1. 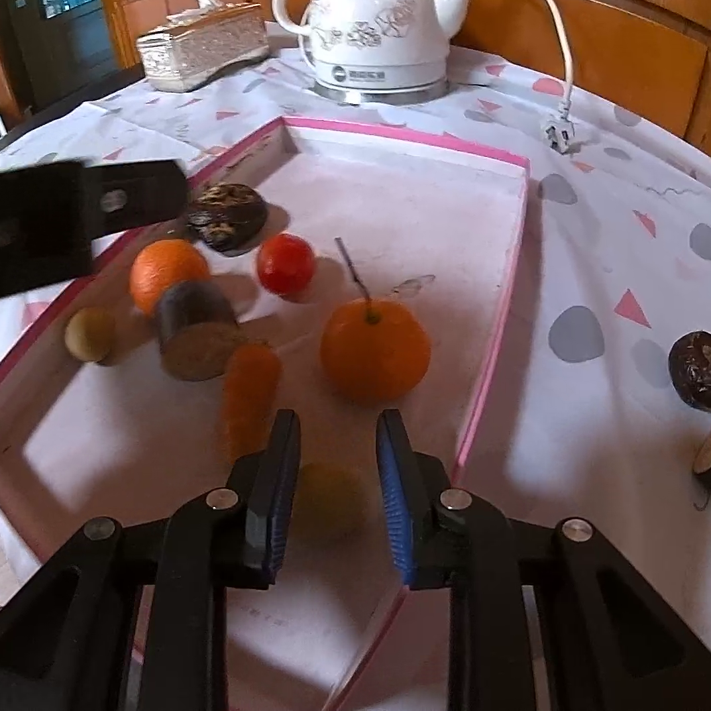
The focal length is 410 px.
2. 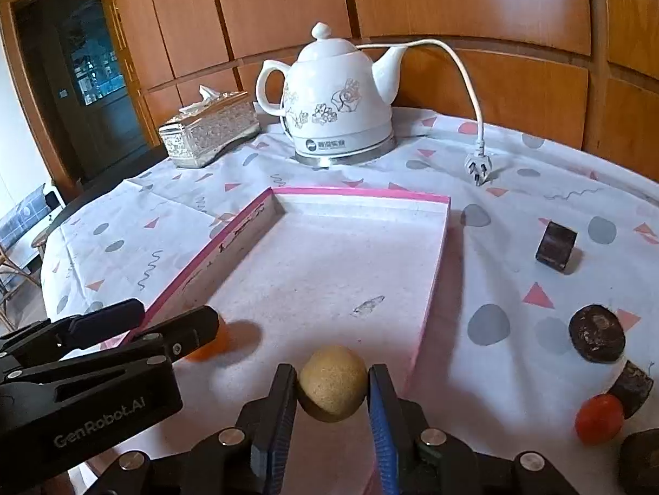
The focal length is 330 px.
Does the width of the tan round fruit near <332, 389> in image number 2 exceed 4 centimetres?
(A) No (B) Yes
A
